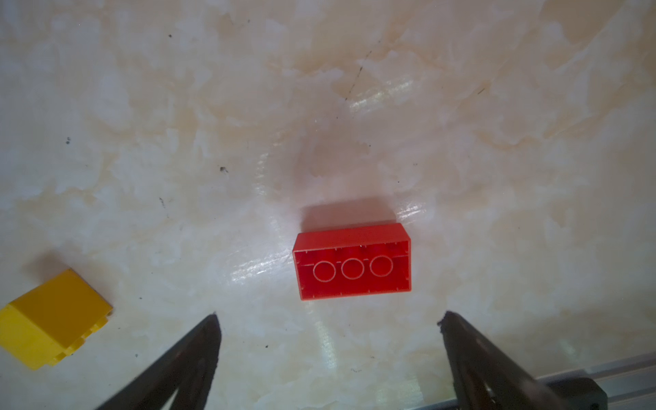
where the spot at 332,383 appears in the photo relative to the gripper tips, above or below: below
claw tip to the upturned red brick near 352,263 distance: 0.04 metres
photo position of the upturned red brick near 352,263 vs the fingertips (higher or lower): higher
